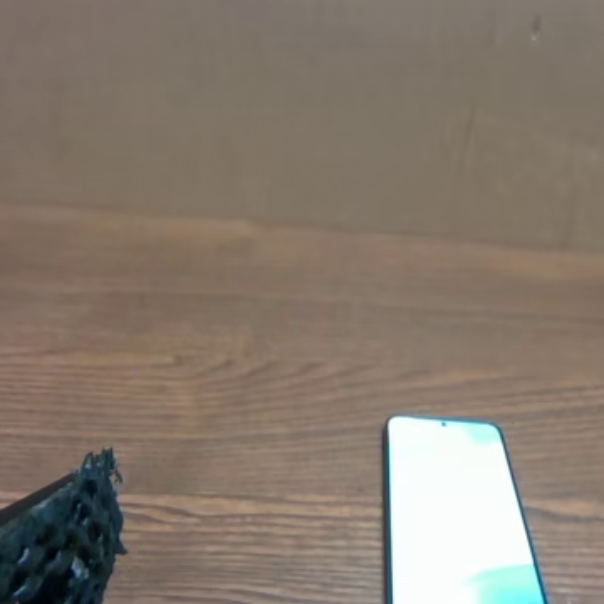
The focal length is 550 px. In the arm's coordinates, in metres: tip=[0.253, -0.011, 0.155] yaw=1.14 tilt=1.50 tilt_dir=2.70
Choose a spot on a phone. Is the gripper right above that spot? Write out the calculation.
Phone: at (460, 561)
Spot straight below the gripper: below the picture
Offset right in the picture ~ 0.062 m
Offset up in the picture ~ 0.104 m
Picture right, in the arm's axes = (cos(yaw), sin(yaw)) = (cos(1.14), sin(1.14)) = (0.418, 0.909)
Picture up, in the arm's axes = (-sin(yaw), cos(yaw)) = (-0.909, 0.418)
Move = offset right * picture right + offset up * picture up = 0.062 * (0.418, 0.909) + 0.104 * (-0.909, 0.418) = (-0.069, 0.100) m
Goal = tip + move = (0.253, -0.011) + (-0.069, 0.100) = (0.184, 0.089) m
Distance to move = sqrt((-0.069)**2 + 0.100**2) = 0.121 m
Lined up (within 0.02 m)? 0.121 >= 0.02, so no
